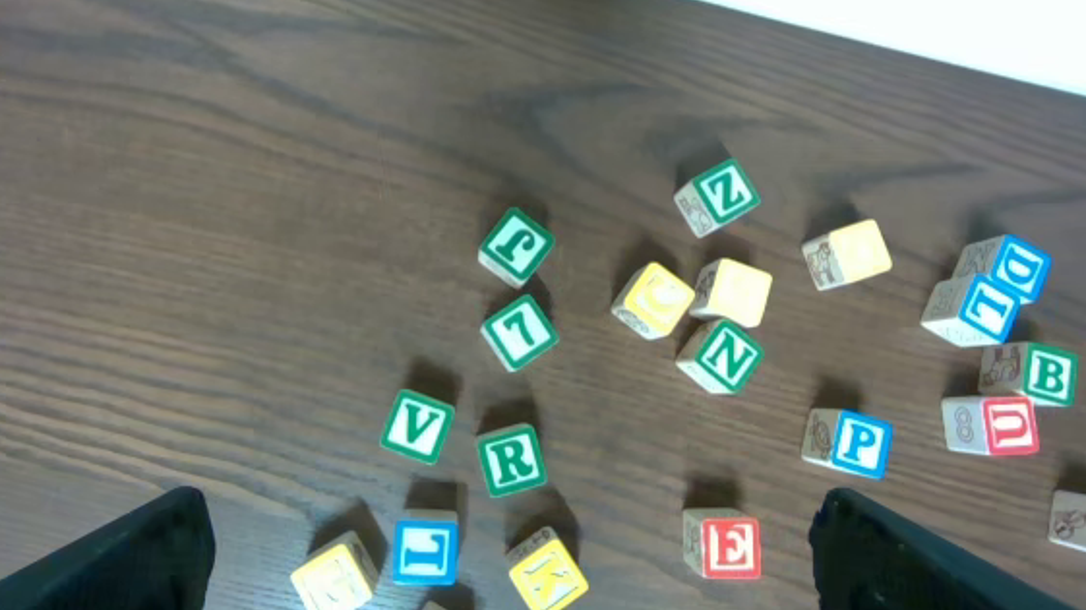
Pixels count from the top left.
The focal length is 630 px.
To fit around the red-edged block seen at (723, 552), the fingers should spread 3.8 centimetres.
